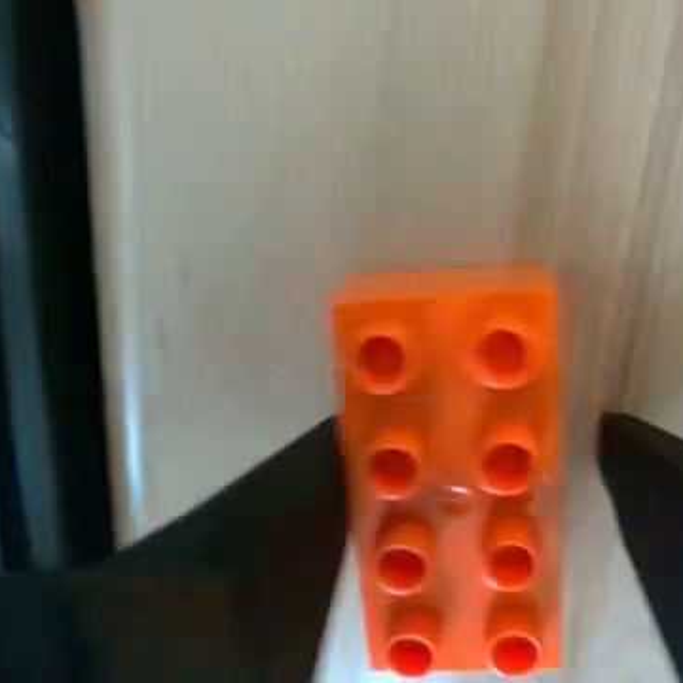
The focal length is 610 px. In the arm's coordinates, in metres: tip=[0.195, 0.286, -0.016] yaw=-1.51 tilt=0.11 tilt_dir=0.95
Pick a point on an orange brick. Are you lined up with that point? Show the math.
Orange brick: pixel (446, 477)
Spot straight below the gripper: (492, 438)
Gap right in the picture ≈ -0.007 m
Gap up in the picture ≈ 0.005 m (as if seen from straight overhead; perspective puts the point's pixel below the landing spot)
Picture right, in the arm's axes = (cos(yaw), sin(yaw)) = (cos(-1.51), sin(-1.51)) = (0.061, -0.998)
Picture up, in the arm's axes = (-sin(yaw), cos(yaw)) = (0.998, 0.061)
Move = gap right · picture right + gap up · picture up = -0.007 · (0.061, -0.998) + 0.005 · (0.998, 0.061) = (0.005, 0.007) m
Target = tip + move = (0.195, 0.286) + (0.005, 0.007) = (0.200, 0.293) m
Distance to move = √(0.005² + 0.007²) = 0.009 m
Lined up (within 0.02 m)? 0.009 < 0.02, so yes
